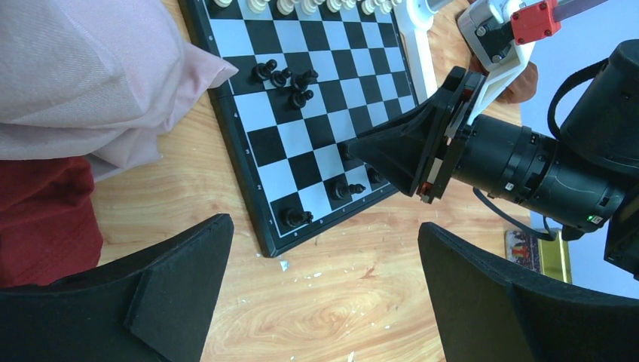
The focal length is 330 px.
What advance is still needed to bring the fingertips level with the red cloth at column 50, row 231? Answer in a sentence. Only counting the approach direction, the red cloth at column 50, row 231 is forward of the fingertip plane by 0.4 in.
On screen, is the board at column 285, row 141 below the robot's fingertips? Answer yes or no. No.
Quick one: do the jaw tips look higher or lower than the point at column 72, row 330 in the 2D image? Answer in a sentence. In the 2D image, the jaw tips appear higher than the point at column 72, row 330.
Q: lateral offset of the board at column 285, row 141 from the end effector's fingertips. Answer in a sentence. The lateral move that lines the hand up with the board is 1.5 in to the left.
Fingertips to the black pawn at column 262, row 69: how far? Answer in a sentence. The Euclidean distance from the gripper fingertips to the black pawn at column 262, row 69 is 7.4 in.
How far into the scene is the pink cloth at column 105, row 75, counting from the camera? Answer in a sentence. The distance from the camera to the pink cloth at column 105, row 75 is 4.2 in.
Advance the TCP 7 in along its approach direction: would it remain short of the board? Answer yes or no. no
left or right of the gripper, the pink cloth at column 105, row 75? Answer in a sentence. Measured against the claw, the pink cloth at column 105, row 75 lies left.
